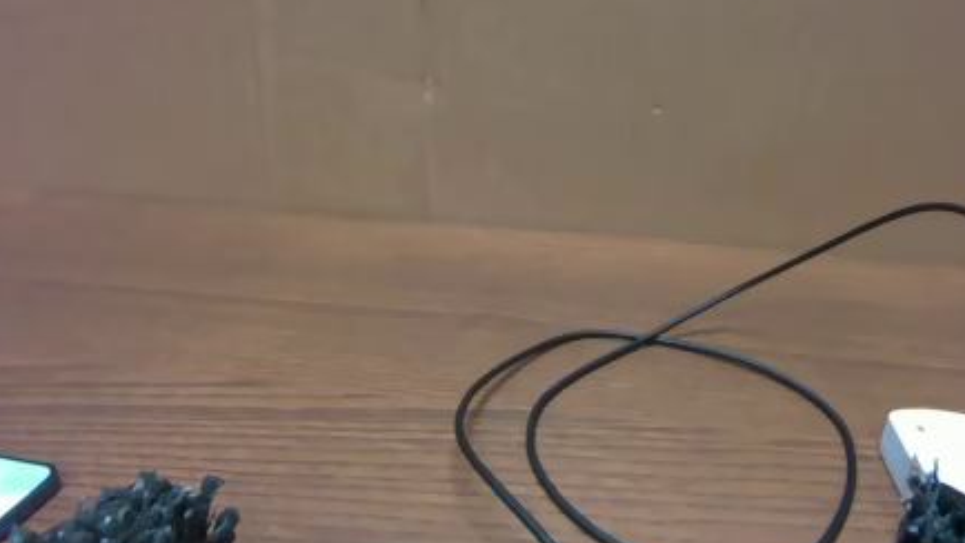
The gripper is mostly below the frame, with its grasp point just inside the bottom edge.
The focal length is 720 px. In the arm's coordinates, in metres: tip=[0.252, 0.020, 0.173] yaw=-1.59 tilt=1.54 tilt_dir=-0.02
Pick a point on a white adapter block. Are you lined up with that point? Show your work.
White adapter block: pixel (941, 435)
Where the gripper would land, going straight down: below the picture
Offset right in the picture ~ 0.202 m
Offset up in the picture ~ 0.218 m
Picture right, in the arm's axes = (cos(yaw), sin(yaw)) = (cos(-1.59), sin(-1.59)) = (-0.019, -1.000)
Picture up, in the arm's axes = (-sin(yaw), cos(yaw)) = (1.000, -0.019)
Move = offset right * picture right + offset up * picture up = 0.202 * (-0.019, -1.000) + 0.218 * (1.000, -0.019) = (0.214, -0.206) m
Target = tip + move = (0.252, 0.020) + (0.214, -0.206) = (0.466, -0.186) m
Length of the move = sqrt(0.214**2 + (-0.206)**2) = 0.297 m
Lined up (within 0.02 m)? 0.297 >= 0.02, so no
